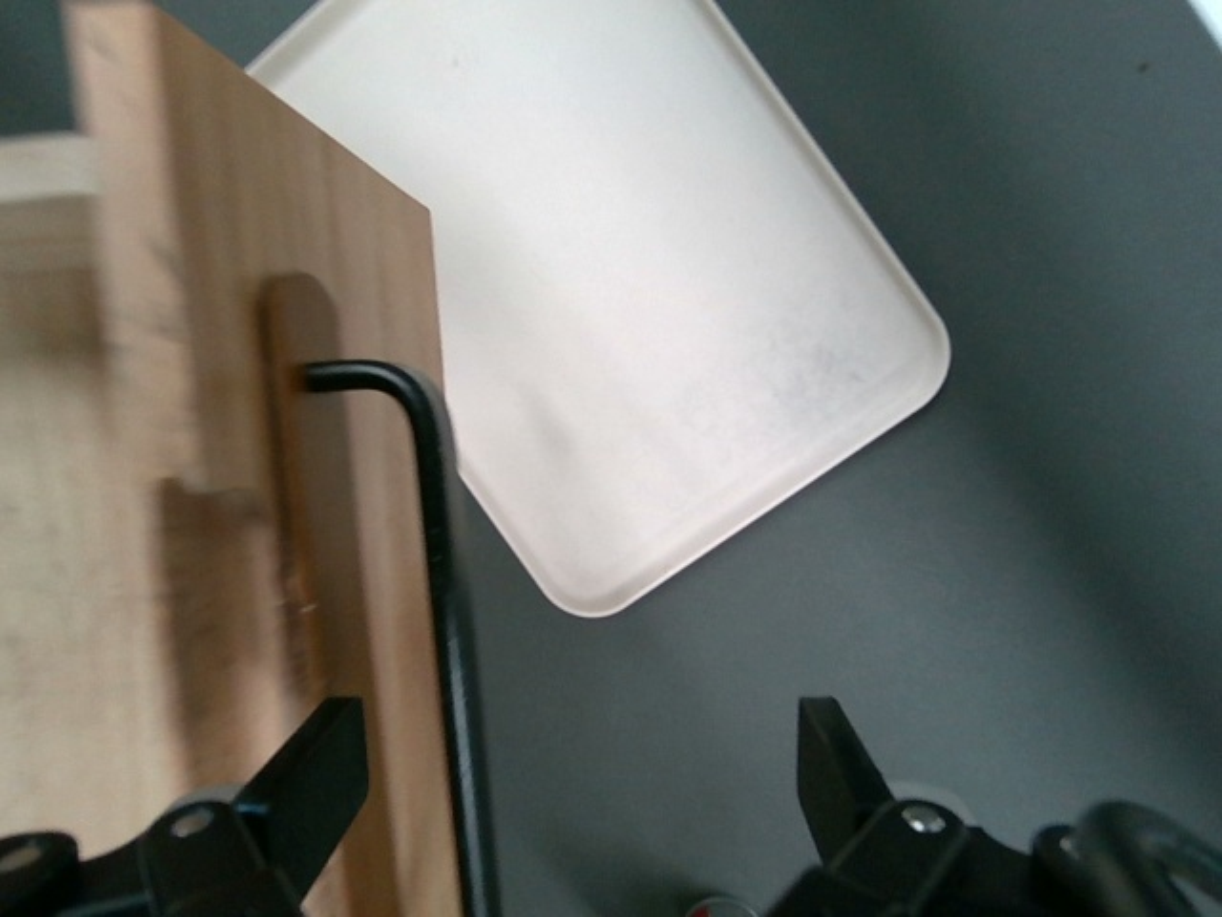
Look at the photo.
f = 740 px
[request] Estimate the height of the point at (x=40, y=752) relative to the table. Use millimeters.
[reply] roughly 237 mm
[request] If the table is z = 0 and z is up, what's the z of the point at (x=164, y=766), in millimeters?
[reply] roughly 322 mm
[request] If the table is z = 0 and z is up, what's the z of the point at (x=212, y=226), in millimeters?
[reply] roughly 294 mm
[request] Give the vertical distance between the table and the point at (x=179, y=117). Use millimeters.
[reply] roughly 298 mm
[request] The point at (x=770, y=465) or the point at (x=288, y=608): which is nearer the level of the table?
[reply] the point at (x=770, y=465)
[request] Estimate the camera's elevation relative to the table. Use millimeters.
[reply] roughly 431 mm
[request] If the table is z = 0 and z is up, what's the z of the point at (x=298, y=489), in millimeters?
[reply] roughly 281 mm
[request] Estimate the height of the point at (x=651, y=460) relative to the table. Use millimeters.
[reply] roughly 0 mm
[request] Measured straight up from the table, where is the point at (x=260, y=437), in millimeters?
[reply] roughly 290 mm
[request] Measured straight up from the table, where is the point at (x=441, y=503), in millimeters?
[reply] roughly 274 mm
